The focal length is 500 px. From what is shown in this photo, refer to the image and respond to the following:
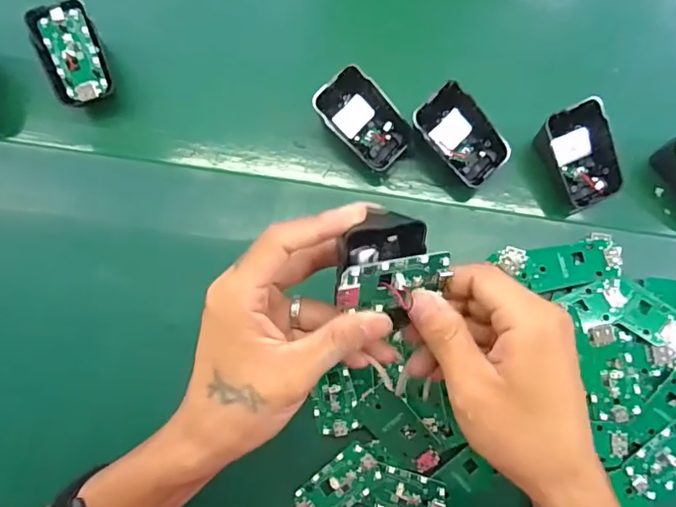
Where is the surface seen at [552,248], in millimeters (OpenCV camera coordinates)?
(152, -3, 348)

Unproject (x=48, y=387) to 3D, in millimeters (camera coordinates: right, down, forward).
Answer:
(-449, 211, 784)

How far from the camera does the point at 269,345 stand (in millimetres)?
240

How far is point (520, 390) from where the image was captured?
0.741 ft

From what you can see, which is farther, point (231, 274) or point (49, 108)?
point (49, 108)

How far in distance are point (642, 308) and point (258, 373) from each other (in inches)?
10.42

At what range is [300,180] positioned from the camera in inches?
15.21

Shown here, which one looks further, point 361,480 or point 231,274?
point 361,480

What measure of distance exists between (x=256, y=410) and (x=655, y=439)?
271 mm

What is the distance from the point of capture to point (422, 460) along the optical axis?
0.321m

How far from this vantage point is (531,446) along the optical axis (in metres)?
0.224

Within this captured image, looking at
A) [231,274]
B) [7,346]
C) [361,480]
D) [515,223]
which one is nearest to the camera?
[231,274]

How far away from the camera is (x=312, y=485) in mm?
328

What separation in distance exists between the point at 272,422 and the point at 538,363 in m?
0.130

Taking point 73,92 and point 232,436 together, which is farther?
point 73,92

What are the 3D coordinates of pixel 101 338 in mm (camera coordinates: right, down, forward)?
(-394, 143, 844)

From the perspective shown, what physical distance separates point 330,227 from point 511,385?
113mm

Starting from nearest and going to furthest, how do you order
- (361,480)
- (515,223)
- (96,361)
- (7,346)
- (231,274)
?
(231,274) < (361,480) < (515,223) < (7,346) < (96,361)

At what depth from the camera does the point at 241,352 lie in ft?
0.779

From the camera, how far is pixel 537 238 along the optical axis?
0.351 m

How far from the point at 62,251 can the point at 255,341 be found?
0.641 metres

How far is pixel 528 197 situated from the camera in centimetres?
37.6

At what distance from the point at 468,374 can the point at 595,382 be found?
0.143 m
